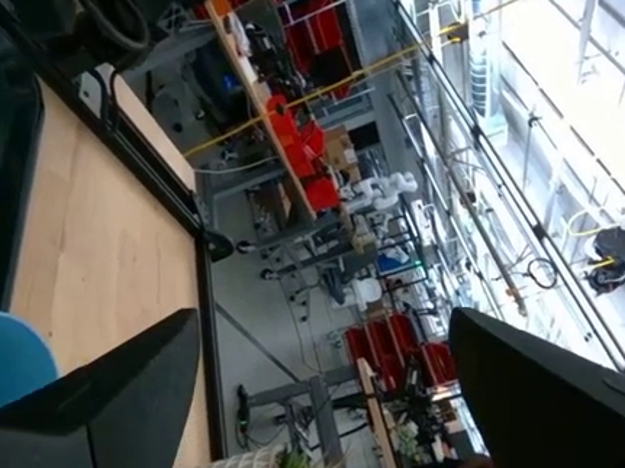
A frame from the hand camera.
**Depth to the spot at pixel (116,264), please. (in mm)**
Approximately 534 millimeters.

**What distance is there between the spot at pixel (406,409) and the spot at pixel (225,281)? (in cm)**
Approximately 141 centimeters.

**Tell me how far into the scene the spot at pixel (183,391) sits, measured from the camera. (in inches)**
Approximately 4 inches.

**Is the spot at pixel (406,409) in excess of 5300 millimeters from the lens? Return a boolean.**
False

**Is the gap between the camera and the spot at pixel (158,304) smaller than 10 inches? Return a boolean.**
False

